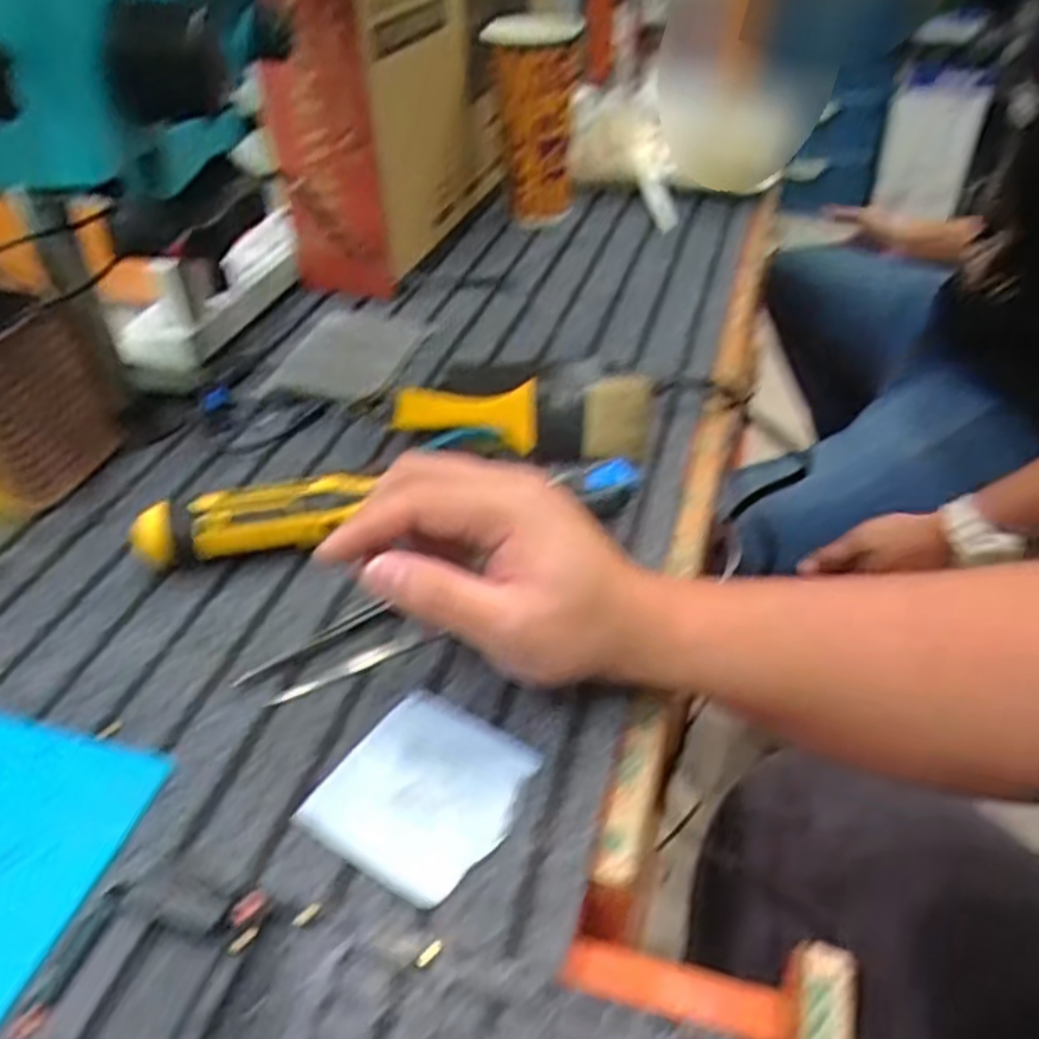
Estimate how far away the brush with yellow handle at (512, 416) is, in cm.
52.7
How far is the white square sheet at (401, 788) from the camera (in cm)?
36.3
